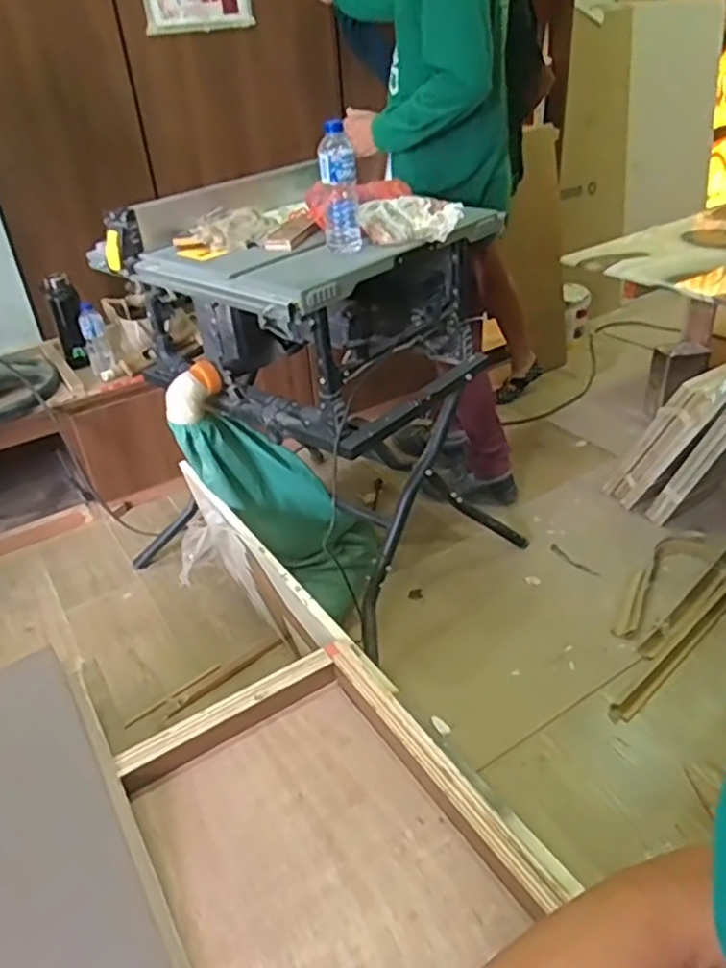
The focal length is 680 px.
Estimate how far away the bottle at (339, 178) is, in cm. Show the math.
Edge pixels: (333, 119), (346, 253)
Actual span: about 22.7 cm
Apparent span = sqrt((346 - 333)^2 + (253 - 119)^2) = 135 px
Distance from the camera = focal length * actual span / apparent span = 680 * 22.7 / 135 = 114.3 cm
